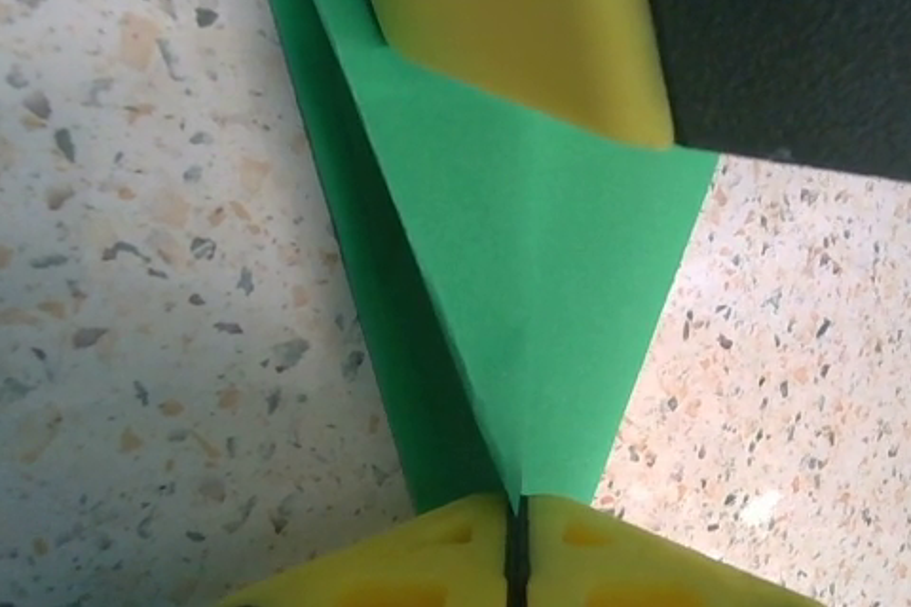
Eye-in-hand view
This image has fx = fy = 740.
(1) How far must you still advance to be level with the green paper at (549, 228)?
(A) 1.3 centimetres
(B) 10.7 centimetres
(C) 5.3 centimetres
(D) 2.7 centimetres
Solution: D
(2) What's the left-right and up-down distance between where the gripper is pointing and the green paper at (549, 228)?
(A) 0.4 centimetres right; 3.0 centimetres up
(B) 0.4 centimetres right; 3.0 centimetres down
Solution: A
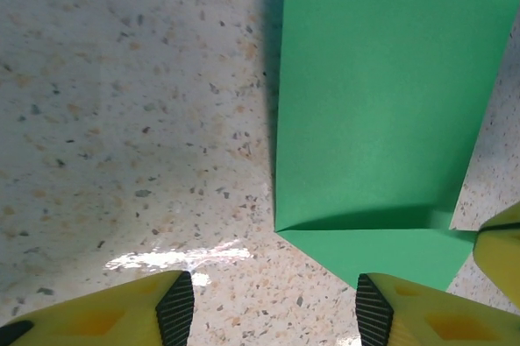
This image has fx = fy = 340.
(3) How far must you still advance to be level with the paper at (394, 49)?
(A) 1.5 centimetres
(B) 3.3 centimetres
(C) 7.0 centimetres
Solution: C
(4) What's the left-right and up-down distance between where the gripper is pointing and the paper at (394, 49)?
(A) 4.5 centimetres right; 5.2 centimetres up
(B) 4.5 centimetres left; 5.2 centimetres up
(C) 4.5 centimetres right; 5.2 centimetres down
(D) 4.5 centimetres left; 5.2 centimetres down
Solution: A
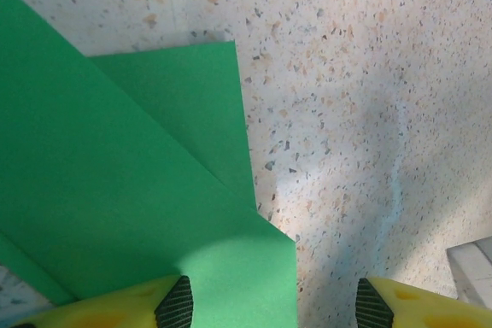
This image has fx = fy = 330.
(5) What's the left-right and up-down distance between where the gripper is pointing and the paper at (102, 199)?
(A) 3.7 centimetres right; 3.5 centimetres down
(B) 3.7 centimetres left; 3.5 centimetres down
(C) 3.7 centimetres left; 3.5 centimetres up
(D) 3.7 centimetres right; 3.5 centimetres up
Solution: C
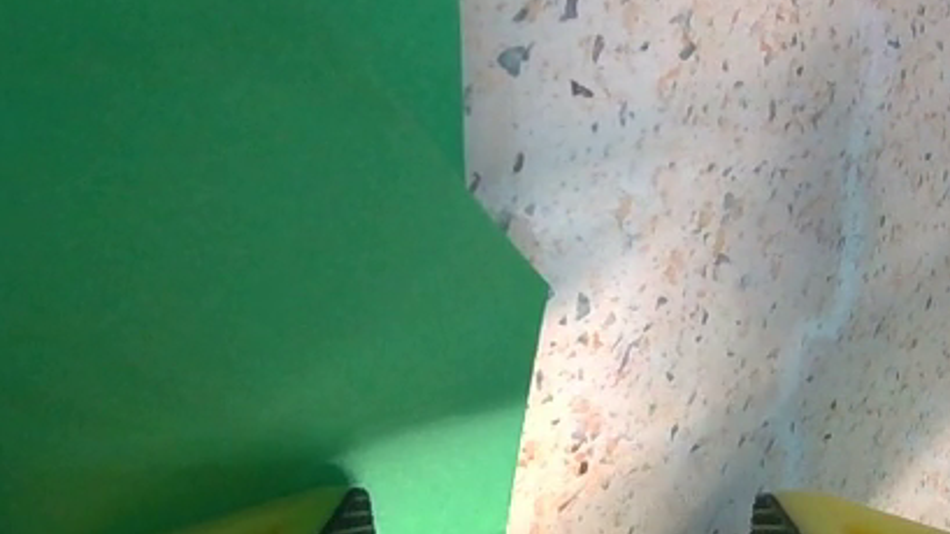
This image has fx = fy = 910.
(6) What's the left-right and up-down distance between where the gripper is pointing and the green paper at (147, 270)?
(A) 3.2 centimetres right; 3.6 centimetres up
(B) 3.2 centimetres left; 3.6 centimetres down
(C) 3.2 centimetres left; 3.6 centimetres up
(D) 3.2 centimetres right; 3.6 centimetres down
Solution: C
